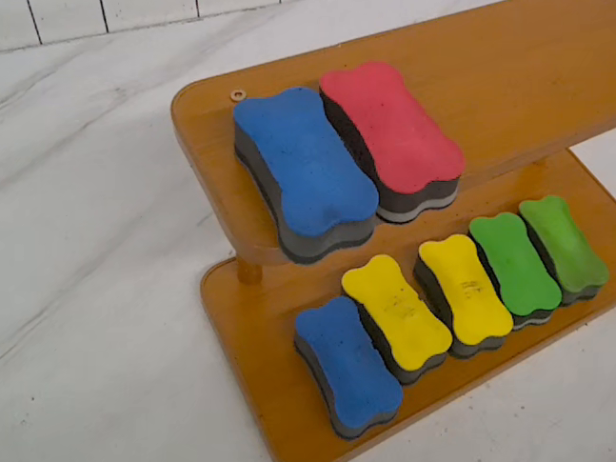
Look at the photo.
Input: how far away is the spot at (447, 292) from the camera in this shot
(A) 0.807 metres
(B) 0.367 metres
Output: B
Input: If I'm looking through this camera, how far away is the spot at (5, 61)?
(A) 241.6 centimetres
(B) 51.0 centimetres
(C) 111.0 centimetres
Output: B
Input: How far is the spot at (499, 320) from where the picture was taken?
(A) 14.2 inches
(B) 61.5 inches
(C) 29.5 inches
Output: A
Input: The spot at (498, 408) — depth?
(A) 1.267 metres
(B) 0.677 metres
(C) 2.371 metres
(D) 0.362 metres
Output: D
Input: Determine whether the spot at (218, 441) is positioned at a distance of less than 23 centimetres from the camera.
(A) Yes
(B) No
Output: B
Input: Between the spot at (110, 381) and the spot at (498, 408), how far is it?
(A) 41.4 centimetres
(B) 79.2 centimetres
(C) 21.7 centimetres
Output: C
